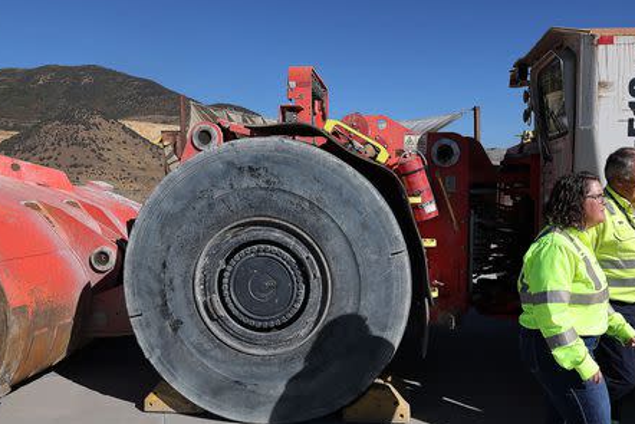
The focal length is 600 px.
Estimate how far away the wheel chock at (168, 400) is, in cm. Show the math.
Opposite edges: (142, 406), (202, 410)
Physical span: about 36.1 cm
Span in the image = sqrt((202 - 142)^2 + (410 - 406)^2) = 60 px
Distance = focal length * physical span / span in the image = 600 * 36.1 / 60 = 361.0 cm
